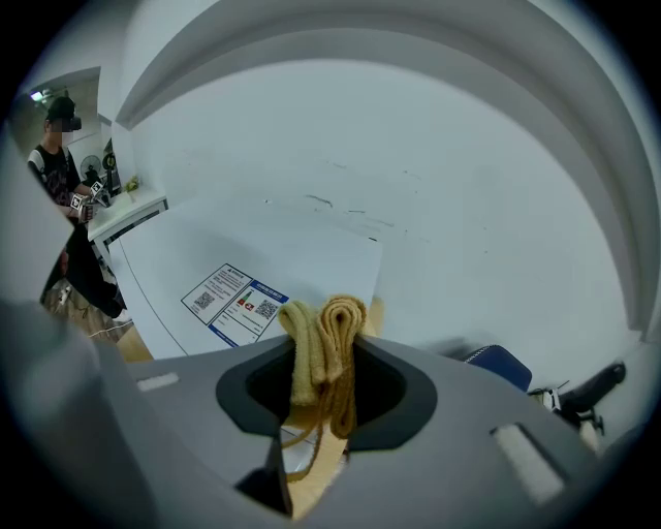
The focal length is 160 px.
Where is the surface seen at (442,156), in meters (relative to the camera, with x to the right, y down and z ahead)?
(0.233, -0.217, 0.245)

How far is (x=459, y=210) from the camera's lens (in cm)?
28.6

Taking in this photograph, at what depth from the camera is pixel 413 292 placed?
1.462ft

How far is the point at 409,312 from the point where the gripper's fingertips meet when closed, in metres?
0.493

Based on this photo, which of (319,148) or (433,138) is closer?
(433,138)

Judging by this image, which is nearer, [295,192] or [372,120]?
[372,120]

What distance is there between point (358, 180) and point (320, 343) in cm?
35.6

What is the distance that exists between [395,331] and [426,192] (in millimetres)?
514

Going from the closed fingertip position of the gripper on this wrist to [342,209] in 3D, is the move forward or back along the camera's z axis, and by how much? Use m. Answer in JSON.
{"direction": "forward", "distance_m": 0.287}

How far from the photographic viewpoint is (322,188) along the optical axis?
1.252 ft

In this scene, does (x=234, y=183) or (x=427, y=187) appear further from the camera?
(x=234, y=183)

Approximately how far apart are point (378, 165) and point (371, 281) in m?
0.267

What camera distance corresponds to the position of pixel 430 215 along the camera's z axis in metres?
0.319

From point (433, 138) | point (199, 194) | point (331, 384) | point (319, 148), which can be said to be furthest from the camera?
point (199, 194)

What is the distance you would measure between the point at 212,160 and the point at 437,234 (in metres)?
0.791

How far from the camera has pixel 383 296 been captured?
1.619 ft

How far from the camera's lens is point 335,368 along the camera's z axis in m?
0.079

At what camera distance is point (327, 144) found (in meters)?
0.316

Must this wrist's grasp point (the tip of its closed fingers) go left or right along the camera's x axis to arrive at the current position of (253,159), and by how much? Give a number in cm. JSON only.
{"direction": "left", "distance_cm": 22.8}

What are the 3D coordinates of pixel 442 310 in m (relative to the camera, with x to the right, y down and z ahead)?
(0.371, 0.164, 0.438)

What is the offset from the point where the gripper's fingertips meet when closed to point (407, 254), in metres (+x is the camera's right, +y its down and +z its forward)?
(0.213, -0.070, 0.285)

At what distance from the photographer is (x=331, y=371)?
77 millimetres

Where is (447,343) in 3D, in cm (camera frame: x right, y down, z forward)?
(48.4, 34.1, 50.8)

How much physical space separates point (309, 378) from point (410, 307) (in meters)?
0.501

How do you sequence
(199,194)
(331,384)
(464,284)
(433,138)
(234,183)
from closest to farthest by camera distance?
(331,384) → (433,138) → (464,284) → (234,183) → (199,194)

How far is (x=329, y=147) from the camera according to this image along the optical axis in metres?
0.319

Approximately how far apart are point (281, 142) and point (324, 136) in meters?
0.126
